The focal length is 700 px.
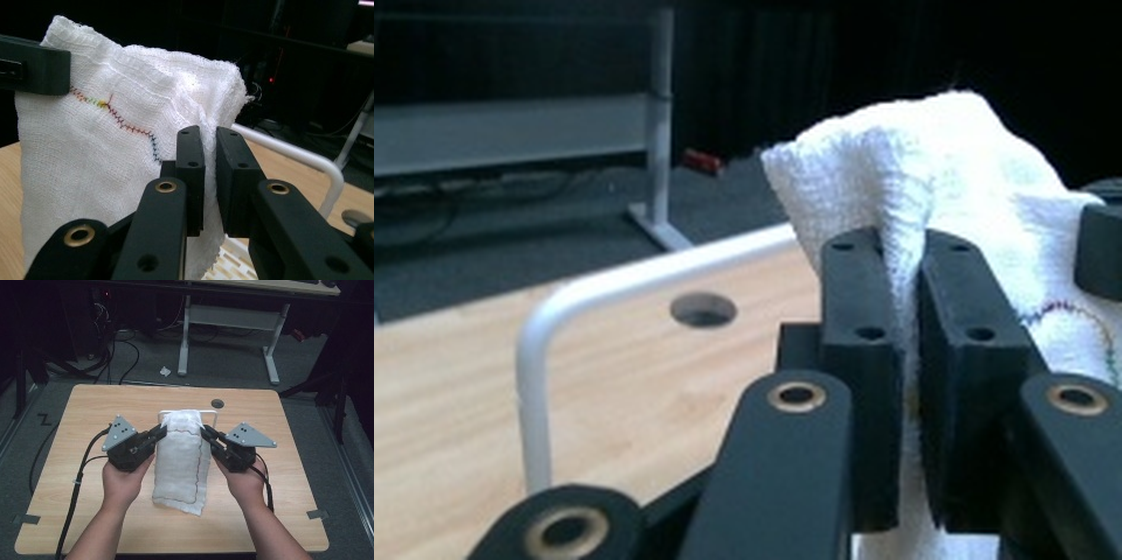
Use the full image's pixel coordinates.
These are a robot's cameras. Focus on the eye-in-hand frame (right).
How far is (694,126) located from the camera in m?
2.391

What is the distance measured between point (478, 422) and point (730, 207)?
181.4cm

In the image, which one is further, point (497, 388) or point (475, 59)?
point (475, 59)

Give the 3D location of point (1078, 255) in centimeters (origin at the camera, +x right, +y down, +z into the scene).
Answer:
(8.4, -0.6, 16.9)

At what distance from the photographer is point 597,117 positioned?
177.3cm

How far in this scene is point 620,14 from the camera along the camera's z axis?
2.051 meters

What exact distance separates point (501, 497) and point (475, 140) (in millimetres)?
1433

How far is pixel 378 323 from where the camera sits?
59.99 inches

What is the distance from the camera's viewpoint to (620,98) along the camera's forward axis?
179.3 cm

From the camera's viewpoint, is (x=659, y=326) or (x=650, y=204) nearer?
(x=659, y=326)

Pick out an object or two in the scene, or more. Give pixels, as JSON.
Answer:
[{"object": "white cloth", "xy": [949, 174]}]

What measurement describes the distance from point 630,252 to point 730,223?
35.9 cm

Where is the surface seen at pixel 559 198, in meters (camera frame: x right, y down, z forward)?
(-0.544, -0.243, 2.112)

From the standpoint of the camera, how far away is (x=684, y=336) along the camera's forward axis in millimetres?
500

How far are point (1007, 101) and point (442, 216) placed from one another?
1.460 meters

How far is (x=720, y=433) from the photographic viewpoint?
1.377 ft

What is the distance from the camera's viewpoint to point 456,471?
0.382 meters

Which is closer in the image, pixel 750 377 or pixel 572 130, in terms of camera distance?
pixel 750 377
